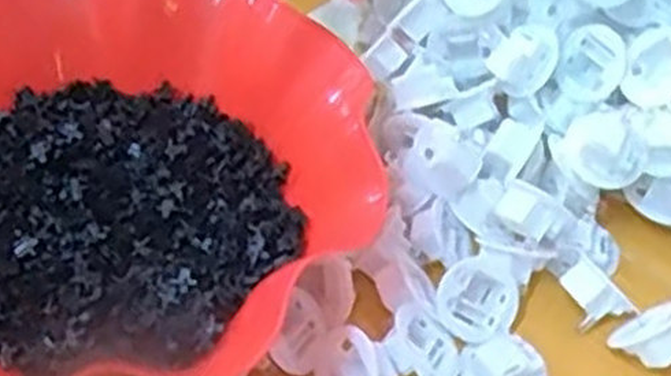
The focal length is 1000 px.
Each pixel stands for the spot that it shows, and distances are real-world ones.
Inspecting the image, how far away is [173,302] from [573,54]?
0.196m

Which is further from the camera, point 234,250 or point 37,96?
point 37,96

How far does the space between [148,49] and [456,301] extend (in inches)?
6.86

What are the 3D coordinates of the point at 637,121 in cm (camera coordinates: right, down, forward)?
(11.6, -2.6, 39.2)

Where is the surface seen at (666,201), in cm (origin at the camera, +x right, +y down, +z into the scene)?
(13.3, 0.6, 40.9)

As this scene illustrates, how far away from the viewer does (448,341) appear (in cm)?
38.1

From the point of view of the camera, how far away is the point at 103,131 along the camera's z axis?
417 mm

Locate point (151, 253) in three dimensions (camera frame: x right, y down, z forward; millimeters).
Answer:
(-73, 26, 395)

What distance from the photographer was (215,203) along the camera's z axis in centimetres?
40.9

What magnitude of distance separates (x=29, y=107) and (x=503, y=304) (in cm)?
21.1

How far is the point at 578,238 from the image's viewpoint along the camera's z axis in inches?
15.70

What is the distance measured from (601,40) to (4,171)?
9.78 inches

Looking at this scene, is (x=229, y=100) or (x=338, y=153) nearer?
(x=338, y=153)

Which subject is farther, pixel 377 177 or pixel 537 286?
pixel 537 286

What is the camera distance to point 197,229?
1.321ft

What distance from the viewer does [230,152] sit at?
0.419m

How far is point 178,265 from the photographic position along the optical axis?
38.8cm

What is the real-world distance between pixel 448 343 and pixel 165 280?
111 mm

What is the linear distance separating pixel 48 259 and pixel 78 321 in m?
0.028

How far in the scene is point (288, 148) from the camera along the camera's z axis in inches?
16.15

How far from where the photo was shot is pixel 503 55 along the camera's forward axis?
42.5 cm
